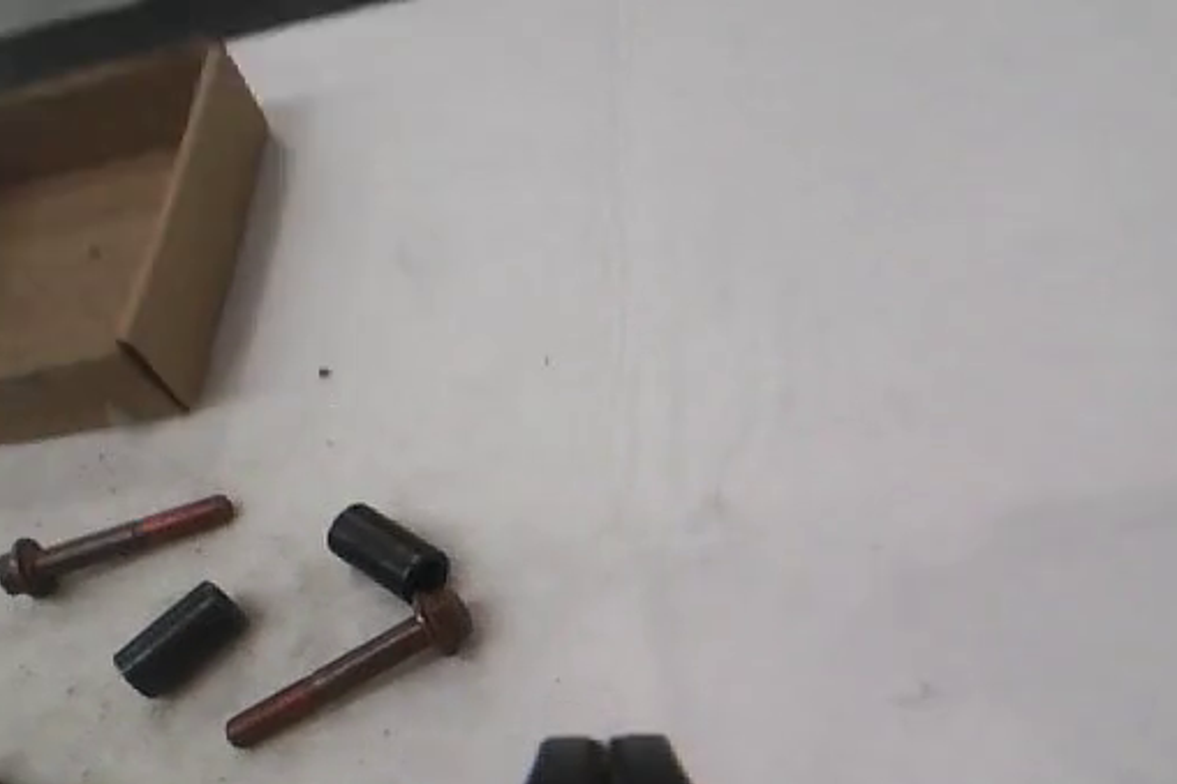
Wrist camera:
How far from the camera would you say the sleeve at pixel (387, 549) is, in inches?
12.8 inches
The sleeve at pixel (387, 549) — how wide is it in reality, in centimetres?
1.7 centimetres
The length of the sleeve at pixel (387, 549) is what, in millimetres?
38 millimetres
